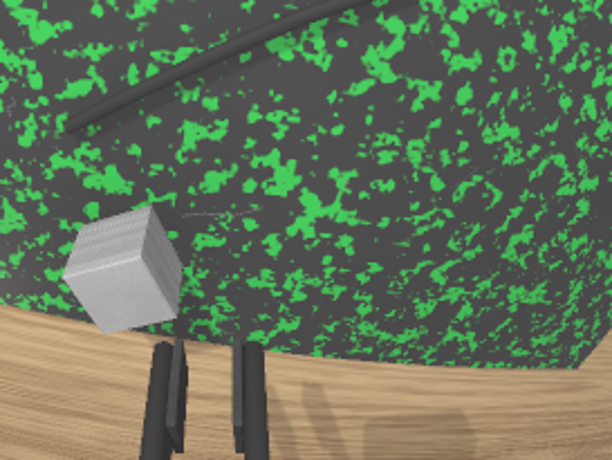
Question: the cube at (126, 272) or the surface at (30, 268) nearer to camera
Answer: cube at (126, 272)

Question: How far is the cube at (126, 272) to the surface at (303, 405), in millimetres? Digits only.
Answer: 129

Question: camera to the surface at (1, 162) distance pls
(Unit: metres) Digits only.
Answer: 0.136

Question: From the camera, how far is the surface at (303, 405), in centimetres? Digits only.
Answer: 23.0

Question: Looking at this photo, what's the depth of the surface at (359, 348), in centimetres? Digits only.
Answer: 20.6

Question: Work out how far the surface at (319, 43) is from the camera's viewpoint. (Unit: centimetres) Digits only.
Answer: 12.9

